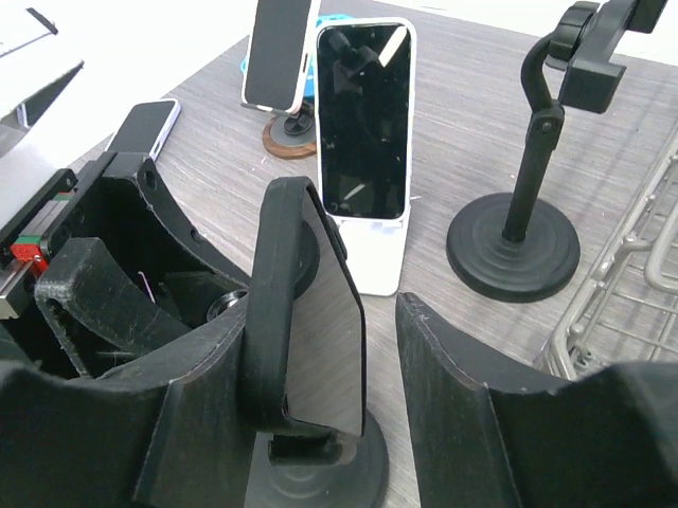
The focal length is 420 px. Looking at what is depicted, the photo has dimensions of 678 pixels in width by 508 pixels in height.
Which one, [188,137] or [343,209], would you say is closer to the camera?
[343,209]

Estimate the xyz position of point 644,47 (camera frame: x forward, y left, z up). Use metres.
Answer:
(0.506, -0.374, 0.255)

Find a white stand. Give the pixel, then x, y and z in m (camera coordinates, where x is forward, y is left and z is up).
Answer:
(375,257), at (0.382, -0.032, -0.004)

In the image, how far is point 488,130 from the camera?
0.461m

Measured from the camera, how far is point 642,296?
0.329 meters

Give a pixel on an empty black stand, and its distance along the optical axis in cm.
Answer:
(519, 238), 34.9 cm

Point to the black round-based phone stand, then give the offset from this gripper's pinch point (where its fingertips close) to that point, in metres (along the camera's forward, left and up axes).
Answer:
(319,479), offset (0.132, 0.012, -0.137)

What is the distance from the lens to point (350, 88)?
0.307 m

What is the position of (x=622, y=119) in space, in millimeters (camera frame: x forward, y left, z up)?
(439, -301, 144)

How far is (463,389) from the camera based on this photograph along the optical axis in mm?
66

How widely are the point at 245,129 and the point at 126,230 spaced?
0.400 meters

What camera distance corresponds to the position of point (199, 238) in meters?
0.184

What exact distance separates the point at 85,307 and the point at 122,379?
0.056m

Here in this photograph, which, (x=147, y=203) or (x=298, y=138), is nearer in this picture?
(x=147, y=203)

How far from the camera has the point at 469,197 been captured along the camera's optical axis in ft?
1.353

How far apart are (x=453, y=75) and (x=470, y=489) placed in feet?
1.786

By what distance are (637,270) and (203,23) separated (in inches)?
27.75

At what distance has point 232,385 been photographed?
94 mm

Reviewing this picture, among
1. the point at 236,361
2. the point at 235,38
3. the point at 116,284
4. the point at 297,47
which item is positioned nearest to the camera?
the point at 236,361

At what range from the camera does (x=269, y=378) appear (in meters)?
0.100
